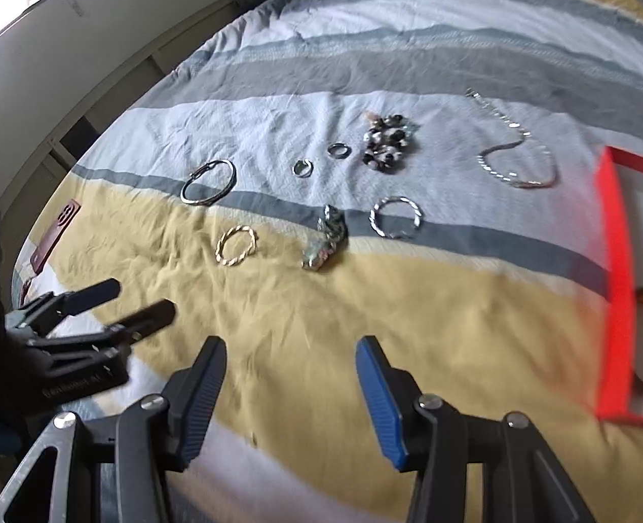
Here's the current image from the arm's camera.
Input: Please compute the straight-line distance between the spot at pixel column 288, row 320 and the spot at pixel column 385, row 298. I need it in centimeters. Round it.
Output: They're about 7 cm apart.
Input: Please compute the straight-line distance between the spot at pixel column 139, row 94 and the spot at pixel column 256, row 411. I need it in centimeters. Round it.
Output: They're about 152 cm apart.
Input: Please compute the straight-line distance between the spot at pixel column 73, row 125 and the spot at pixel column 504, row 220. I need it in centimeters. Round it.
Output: They're about 144 cm apart.
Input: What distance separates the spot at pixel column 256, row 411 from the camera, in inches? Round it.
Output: Approximately 7 in.
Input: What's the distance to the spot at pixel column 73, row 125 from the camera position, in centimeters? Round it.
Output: It's roughly 88 cm from the lens.
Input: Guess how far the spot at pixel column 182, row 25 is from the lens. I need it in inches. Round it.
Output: Its depth is about 45 in.
